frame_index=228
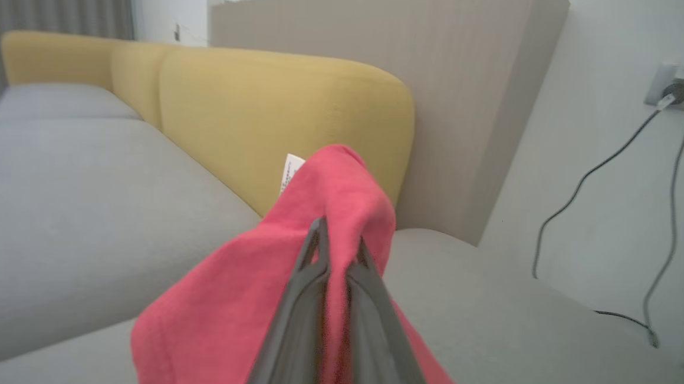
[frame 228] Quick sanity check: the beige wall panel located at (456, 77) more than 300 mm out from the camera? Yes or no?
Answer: yes
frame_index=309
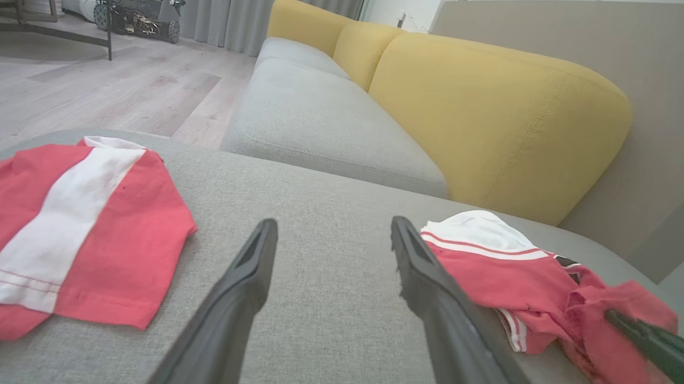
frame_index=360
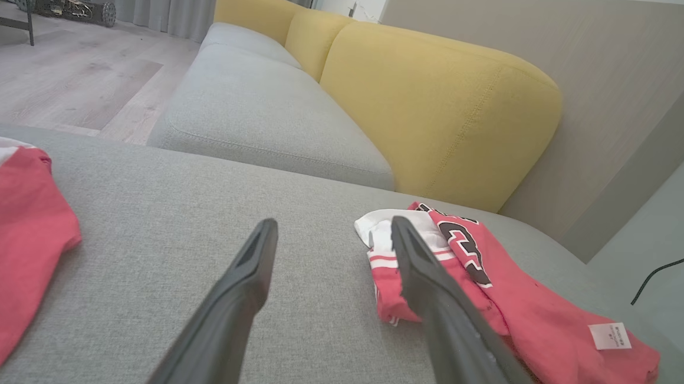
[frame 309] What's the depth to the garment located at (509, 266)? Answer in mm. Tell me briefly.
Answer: 280 mm from the camera.
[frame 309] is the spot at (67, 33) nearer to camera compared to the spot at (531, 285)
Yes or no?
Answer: no
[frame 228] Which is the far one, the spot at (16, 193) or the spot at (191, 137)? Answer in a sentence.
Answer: The spot at (191, 137) is further away.
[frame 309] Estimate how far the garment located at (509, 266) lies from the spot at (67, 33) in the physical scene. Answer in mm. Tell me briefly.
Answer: Roughly 2514 mm.
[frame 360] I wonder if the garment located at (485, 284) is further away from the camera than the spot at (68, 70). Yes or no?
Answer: no
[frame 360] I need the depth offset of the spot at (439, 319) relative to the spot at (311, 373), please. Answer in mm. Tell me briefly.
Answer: Around -123 mm, I think.
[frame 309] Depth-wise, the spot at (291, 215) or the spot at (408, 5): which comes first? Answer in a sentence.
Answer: The nearer one is the spot at (291, 215).
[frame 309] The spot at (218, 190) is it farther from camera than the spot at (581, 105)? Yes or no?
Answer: no
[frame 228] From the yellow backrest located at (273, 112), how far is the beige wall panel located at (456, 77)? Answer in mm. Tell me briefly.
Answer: roughly 415 mm
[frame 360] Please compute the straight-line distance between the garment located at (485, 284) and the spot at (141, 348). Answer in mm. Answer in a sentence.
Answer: It's about 270 mm.
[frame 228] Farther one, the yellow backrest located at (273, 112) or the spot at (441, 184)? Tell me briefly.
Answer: The spot at (441, 184), I'd say.
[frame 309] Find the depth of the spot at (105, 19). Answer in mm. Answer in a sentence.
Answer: Its depth is about 2330 mm.
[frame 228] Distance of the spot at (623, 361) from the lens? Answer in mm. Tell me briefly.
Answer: Estimated at 362 mm.
